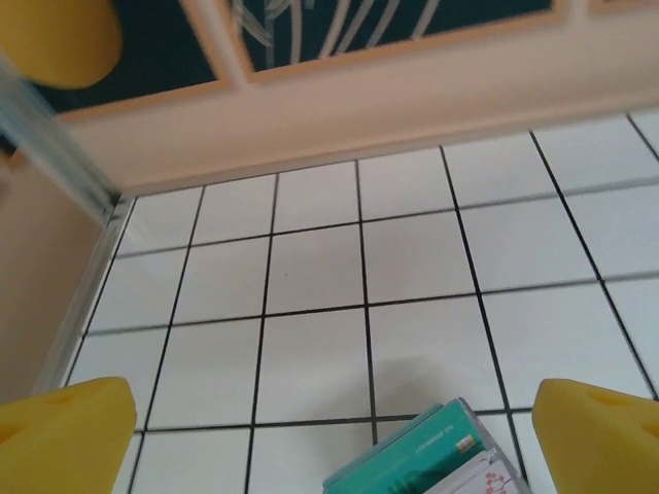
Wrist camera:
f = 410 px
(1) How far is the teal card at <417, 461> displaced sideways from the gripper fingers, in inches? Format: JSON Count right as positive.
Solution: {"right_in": 2.0}
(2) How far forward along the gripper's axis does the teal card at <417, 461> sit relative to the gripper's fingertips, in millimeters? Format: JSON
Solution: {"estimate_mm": 86}
